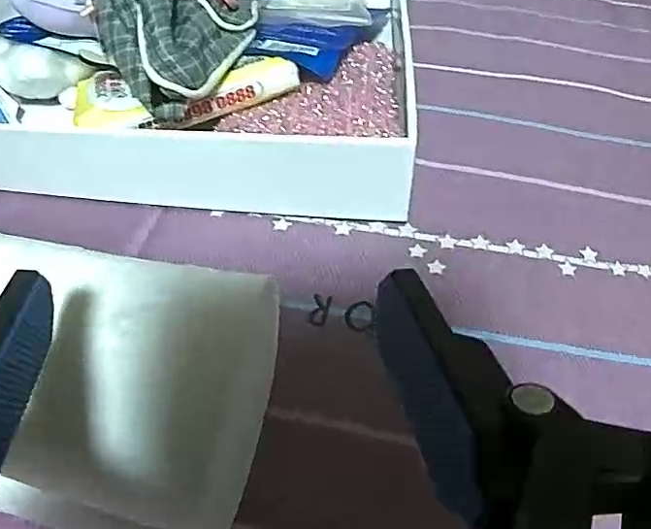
the point at <448, 50> camera distance: 33 centimetres
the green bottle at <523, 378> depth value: Not in this picture
towel pixel: <122, 392>
tray in view: YES
